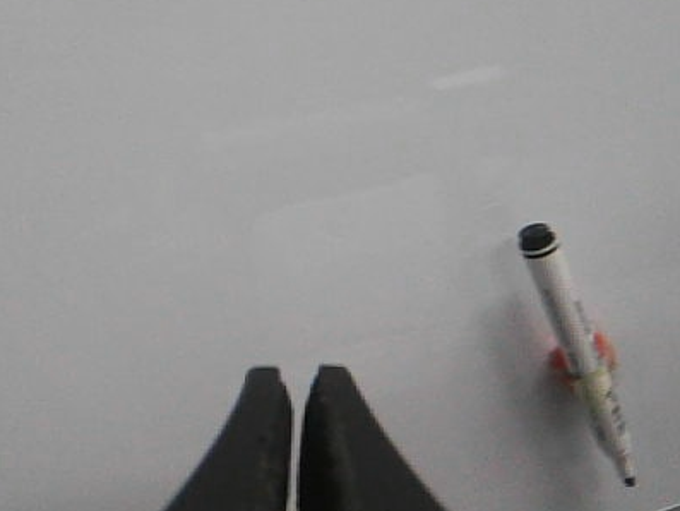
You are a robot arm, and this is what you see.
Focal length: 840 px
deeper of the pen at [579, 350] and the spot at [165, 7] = The pen at [579, 350]
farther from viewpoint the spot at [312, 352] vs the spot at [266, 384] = The spot at [312, 352]
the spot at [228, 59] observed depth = 28.7 cm
